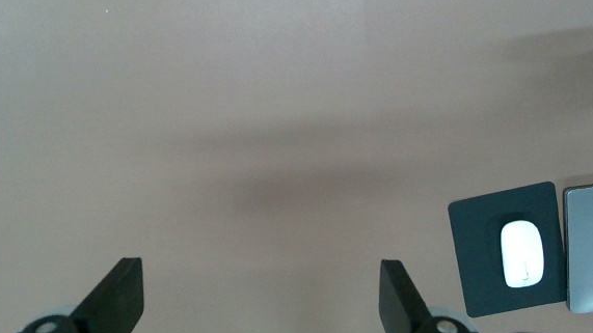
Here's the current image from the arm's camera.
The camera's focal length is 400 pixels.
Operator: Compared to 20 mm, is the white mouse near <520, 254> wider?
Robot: yes
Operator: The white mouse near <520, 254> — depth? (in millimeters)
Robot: around 610 mm
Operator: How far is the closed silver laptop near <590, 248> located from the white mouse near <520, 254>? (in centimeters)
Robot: around 10.8 cm
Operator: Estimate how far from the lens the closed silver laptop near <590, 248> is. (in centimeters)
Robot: around 61.2 cm
